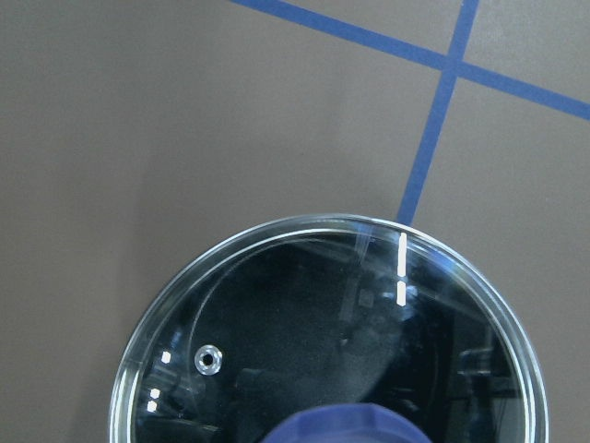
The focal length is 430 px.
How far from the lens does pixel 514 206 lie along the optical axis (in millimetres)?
264

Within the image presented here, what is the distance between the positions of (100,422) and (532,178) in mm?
300

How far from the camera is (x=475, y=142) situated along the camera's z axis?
0.864ft

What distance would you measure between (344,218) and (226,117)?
0.357ft

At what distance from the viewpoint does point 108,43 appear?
25.7 cm

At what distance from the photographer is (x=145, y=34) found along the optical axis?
257 mm

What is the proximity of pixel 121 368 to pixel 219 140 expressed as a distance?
0.450 feet

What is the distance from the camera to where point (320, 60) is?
0.261 meters

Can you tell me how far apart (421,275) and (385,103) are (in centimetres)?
10.7

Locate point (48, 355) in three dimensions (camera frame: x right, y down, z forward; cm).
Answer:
(-14.7, 7.9, 25.3)

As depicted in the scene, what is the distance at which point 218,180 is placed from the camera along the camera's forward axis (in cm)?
25.8

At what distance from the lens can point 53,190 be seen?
0.255 meters

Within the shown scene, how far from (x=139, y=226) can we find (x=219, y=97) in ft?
0.300

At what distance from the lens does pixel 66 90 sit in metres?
0.256

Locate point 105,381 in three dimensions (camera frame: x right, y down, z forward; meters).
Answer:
(-0.113, 0.094, 0.254)

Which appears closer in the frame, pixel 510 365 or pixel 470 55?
pixel 510 365

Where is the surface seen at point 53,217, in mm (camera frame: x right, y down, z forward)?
(-144, -4, 255)

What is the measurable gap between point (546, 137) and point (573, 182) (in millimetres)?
33

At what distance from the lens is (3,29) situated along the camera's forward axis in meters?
0.254

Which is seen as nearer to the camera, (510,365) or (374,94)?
(510,365)
